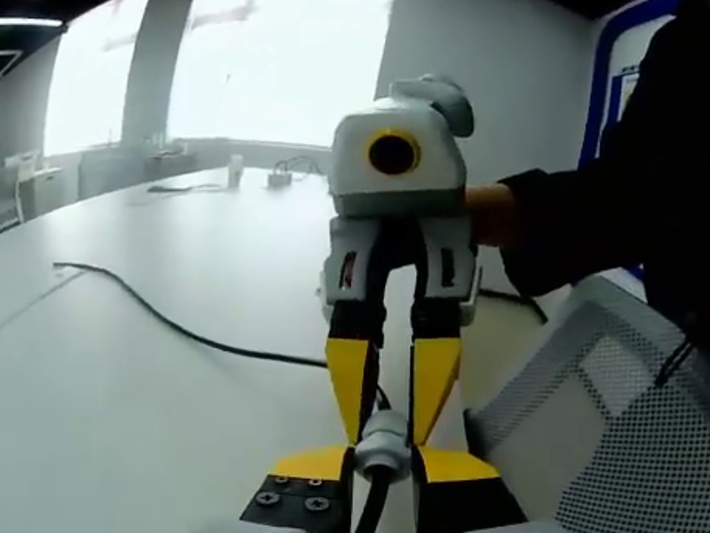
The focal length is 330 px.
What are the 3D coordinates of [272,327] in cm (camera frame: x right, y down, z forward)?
(-9.6, 6.8, 36.7)

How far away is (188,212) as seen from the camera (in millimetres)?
822

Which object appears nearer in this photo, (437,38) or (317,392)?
(317,392)

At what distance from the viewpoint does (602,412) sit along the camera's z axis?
15.7cm

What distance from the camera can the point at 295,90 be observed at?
2.228 meters

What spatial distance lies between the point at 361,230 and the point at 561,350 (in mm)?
178

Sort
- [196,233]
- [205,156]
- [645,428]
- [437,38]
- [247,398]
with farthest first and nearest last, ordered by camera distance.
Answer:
[205,156] > [437,38] > [196,233] > [247,398] > [645,428]

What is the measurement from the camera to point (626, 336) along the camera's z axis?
160 millimetres

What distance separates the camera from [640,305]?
0.505 ft

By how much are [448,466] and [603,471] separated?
0.147 m

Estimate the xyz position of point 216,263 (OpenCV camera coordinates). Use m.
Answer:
(-0.232, -0.009, 0.518)

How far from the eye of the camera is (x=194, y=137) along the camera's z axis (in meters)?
2.431

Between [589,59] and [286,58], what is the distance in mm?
2312

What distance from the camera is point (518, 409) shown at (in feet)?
0.748

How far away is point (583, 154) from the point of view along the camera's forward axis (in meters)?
1.876

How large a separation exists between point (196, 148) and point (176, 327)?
2630mm

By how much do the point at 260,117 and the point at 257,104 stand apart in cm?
11.1

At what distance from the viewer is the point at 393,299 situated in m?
0.482

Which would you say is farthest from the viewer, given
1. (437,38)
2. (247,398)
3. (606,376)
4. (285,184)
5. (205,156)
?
(205,156)

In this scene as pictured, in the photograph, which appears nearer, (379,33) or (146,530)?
(146,530)

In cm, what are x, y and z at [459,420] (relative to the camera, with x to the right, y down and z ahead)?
(9.2, 13.6, 26.0)

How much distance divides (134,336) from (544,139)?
250.7cm

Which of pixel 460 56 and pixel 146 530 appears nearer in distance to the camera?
pixel 146 530
